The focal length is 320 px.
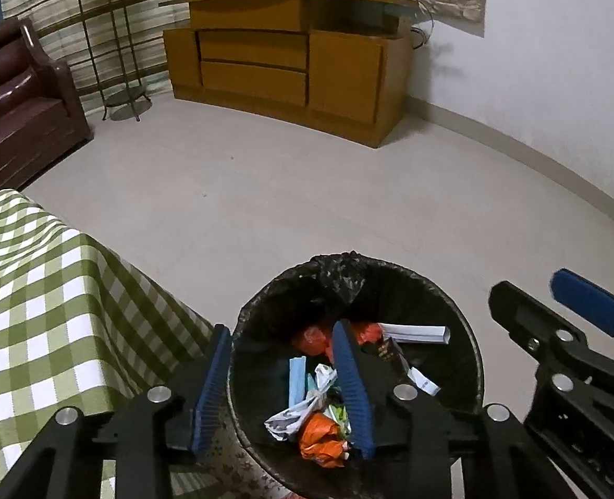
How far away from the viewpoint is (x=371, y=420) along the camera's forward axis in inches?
2.80

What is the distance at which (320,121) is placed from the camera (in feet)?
4.646

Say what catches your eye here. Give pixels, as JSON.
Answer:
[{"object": "white wall", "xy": [563, 59]}]

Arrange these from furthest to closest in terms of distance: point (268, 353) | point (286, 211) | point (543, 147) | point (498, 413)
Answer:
point (543, 147) → point (286, 211) → point (268, 353) → point (498, 413)

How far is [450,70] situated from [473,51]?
0.176 m

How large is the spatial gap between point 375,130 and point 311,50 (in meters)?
0.441

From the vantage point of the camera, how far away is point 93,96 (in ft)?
5.134

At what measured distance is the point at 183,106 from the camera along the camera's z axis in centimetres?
170.1

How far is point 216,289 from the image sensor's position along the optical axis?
2.825 feet

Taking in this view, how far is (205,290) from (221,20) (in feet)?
4.211

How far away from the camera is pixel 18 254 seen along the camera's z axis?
179mm

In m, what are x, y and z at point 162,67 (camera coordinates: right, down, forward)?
(-0.947, -1.241, 1.741)

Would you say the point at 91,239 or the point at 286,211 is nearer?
the point at 91,239

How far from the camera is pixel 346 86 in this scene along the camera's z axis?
121.3cm

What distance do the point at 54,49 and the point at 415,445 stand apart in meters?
2.487

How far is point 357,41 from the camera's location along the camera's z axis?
103.8 centimetres

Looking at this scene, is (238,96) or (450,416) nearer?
(450,416)

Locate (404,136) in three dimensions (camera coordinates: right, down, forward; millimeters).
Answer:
(491, -557, 1472)
